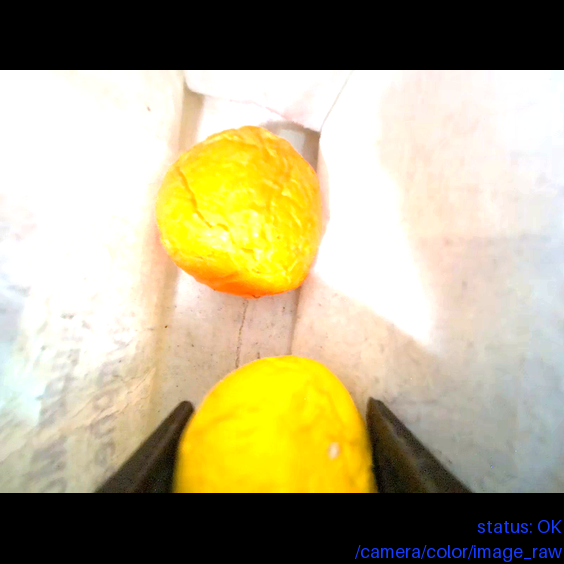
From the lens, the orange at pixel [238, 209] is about 0.093 metres away.
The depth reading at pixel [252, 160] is 0.097 metres.
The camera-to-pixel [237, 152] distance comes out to 0.097 metres.
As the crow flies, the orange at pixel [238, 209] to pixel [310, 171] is 0.043 metres.
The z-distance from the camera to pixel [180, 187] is 0.096 metres.
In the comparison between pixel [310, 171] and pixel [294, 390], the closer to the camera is pixel [294, 390].
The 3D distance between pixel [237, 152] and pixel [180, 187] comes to 0.027 metres.
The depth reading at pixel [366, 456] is 0.081 metres.
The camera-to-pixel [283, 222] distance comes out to 0.099 metres.
